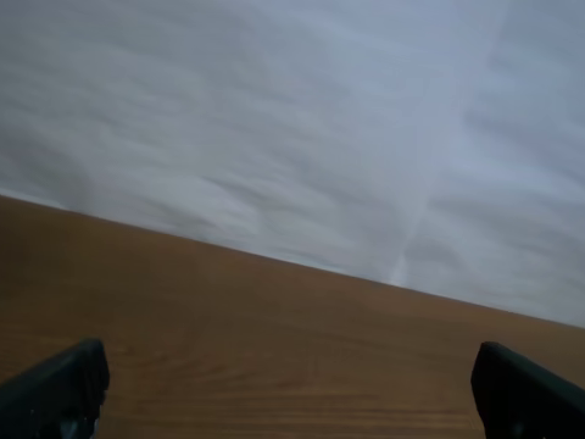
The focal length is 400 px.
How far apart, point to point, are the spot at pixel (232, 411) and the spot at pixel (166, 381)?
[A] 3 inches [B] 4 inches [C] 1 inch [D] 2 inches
[A] 3 inches

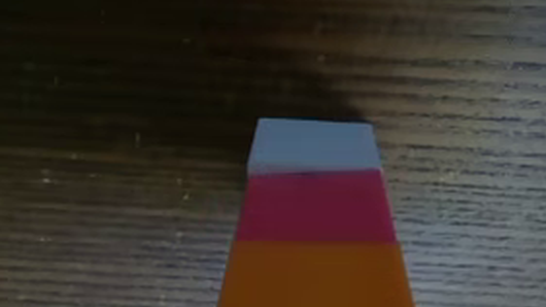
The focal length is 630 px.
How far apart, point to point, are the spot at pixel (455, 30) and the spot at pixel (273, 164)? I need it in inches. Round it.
2 inches

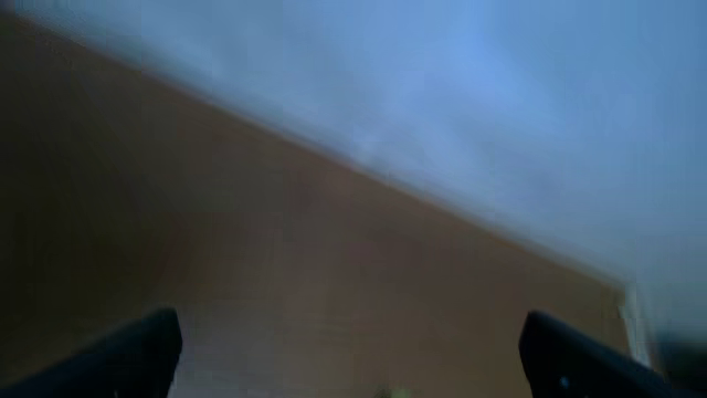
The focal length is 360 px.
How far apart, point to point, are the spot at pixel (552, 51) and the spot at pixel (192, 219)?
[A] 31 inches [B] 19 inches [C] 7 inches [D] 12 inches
[B] 19 inches

